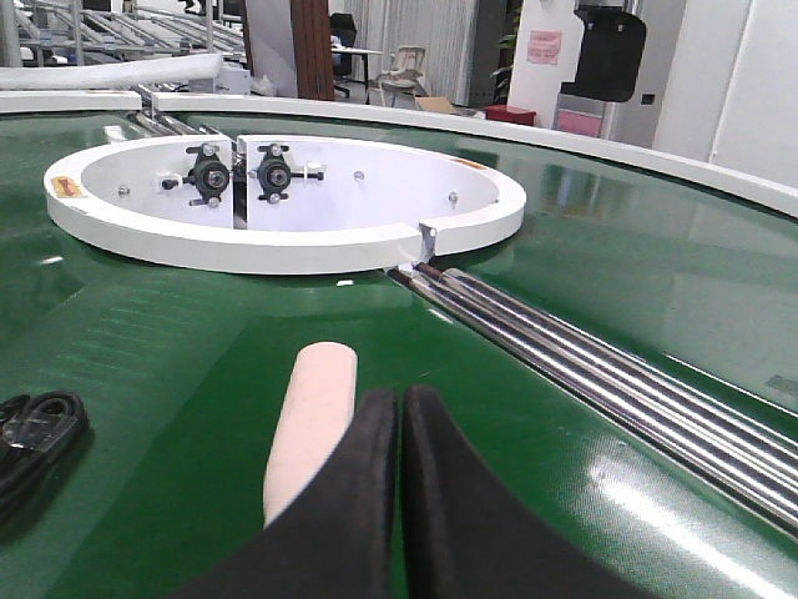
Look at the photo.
<question>The broom @ (312, 413): still ahead of the fingertips after they advance 12cm in the direction they face?</question>
<answer>yes</answer>
<question>Does the broom @ (312, 413) lie on the left-hand or right-hand side of the gripper?</question>
<answer>To center on the broom @ (312, 413), the arm must translate left.</answer>
